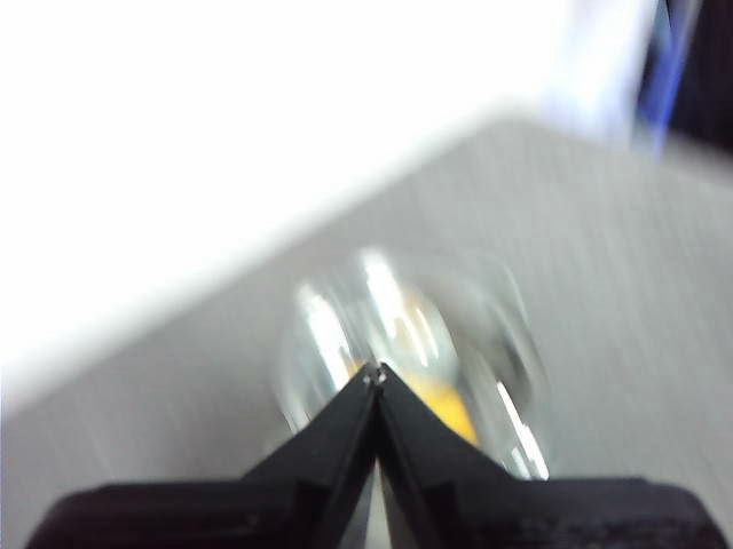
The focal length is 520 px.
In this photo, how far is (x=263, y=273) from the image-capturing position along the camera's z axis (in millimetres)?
813

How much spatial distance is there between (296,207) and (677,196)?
62.2 cm

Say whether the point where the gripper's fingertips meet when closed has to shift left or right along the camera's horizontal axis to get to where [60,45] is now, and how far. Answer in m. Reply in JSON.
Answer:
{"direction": "left", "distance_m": 0.327}

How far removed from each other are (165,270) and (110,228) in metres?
0.107

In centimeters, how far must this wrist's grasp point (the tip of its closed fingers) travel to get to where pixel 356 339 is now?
40.6

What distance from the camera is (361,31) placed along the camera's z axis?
2.663 feet

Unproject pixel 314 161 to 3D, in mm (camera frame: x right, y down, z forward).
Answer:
(-101, -191, 872)

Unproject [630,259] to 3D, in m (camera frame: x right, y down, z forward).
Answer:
(0.367, -0.023, 0.750)

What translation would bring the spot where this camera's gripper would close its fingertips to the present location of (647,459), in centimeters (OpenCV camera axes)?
(27.8, 16.1, 39.9)

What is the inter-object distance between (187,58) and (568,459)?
2.093ft

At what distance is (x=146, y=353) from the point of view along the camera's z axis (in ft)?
2.357

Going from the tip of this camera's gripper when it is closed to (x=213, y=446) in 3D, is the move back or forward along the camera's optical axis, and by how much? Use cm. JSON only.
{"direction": "forward", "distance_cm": 46.1}

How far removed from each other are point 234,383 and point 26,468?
244 millimetres

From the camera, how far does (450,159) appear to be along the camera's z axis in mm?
993

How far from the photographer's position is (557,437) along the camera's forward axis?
22.08 inches

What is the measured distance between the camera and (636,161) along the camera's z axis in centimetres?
91.8

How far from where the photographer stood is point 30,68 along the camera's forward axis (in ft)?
1.746

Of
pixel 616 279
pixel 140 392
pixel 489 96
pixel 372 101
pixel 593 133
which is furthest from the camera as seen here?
pixel 489 96

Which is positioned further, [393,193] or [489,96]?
[489,96]

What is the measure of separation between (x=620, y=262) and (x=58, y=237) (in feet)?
2.440

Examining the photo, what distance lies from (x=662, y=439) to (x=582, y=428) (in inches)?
3.08

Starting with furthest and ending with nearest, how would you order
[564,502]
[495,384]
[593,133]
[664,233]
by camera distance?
1. [593,133]
2. [664,233]
3. [495,384]
4. [564,502]

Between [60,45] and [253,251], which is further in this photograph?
[253,251]

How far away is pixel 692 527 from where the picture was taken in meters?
0.052

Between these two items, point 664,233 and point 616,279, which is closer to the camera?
point 616,279

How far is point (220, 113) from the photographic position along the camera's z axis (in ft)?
2.335

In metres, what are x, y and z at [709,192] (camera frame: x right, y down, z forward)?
(0.534, -0.132, 0.834)
